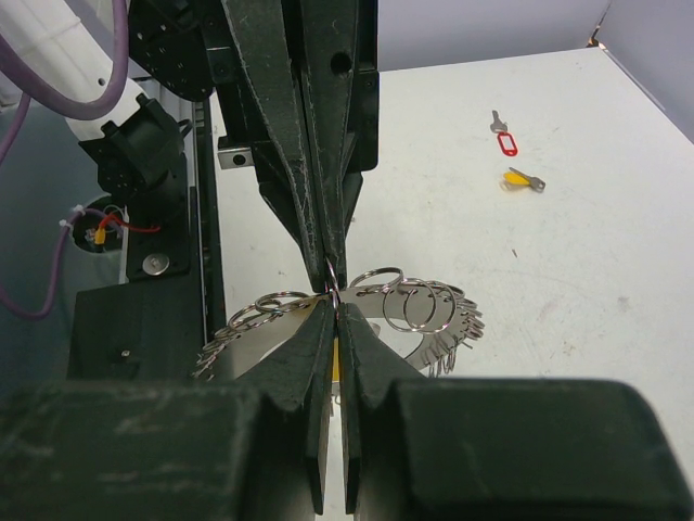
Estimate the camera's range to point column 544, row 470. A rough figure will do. 0.03 metres
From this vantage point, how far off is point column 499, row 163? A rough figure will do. 0.60 metres
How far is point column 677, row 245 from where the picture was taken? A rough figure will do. 0.53 metres
